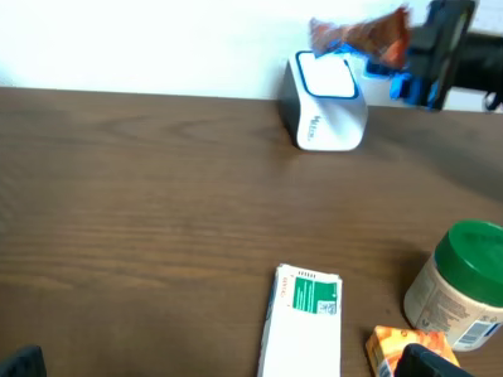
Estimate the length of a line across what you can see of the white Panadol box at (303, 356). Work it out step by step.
Actual span: about 5.4 cm
Edges: (261, 351), (340, 361)
Apparent span = sqrt((340 - 261)^2 + (361 - 351)^2) = 80 px
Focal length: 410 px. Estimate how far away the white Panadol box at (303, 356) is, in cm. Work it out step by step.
Distance = focal length * actual span / apparent span = 410 * 5.4 / 80 = 27.7 cm
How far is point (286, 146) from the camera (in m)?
0.528
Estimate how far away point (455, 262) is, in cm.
27.9
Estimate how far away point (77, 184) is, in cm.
42.4
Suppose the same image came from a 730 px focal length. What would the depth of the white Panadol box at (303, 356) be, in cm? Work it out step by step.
Distance = focal length * actual span / apparent span = 730 * 5.4 / 80 = 49.3 cm
